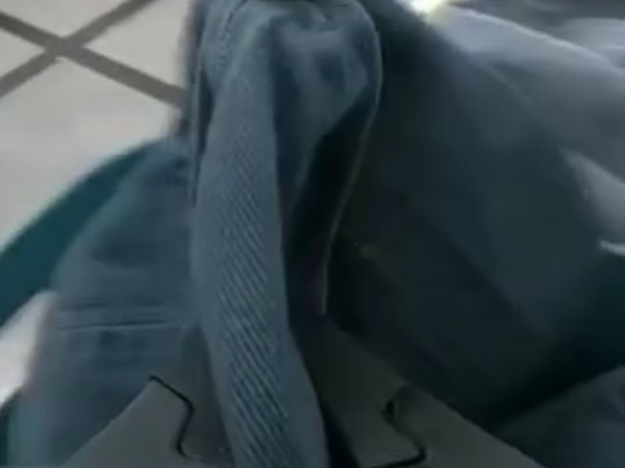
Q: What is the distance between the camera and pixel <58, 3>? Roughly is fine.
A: 219 centimetres
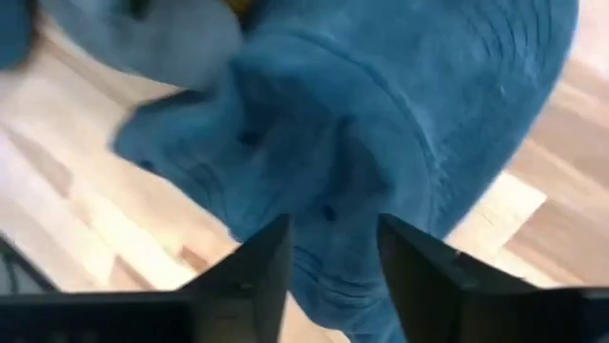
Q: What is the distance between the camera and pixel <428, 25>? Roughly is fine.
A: 11 centimetres
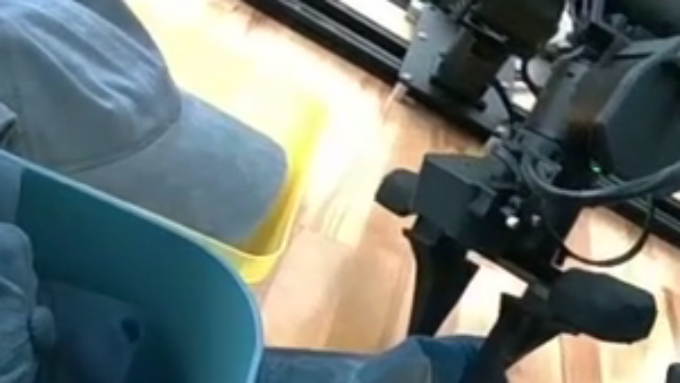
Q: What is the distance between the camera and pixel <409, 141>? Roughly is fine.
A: 70 centimetres
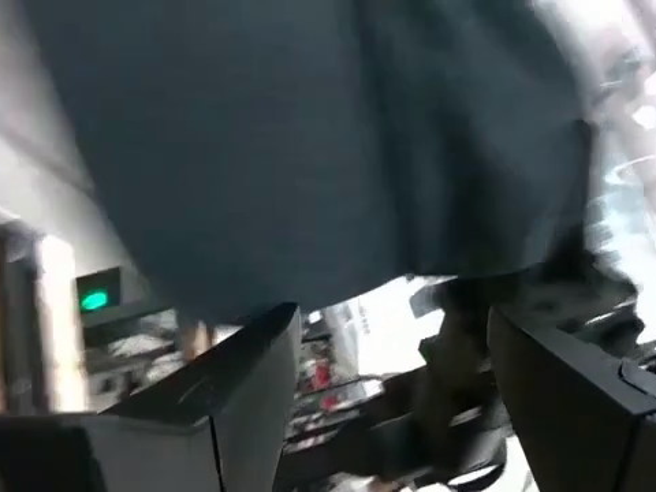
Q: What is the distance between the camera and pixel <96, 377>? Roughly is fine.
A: 226 centimetres
